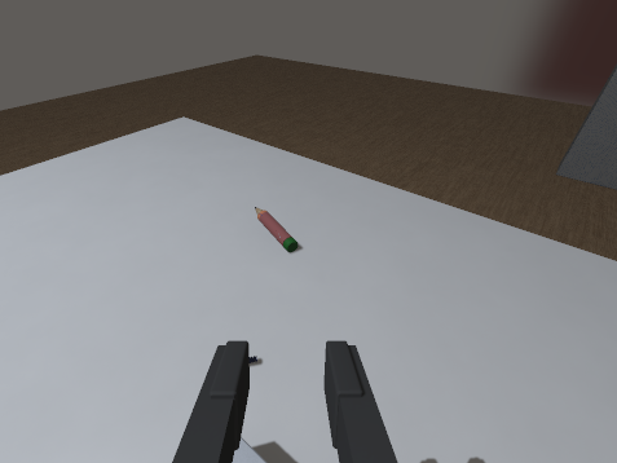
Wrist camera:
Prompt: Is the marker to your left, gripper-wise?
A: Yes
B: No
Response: A

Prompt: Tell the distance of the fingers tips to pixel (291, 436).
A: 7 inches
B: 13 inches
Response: A

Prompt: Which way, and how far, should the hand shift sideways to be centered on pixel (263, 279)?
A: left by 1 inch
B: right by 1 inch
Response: A

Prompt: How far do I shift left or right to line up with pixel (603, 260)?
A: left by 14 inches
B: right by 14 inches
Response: B

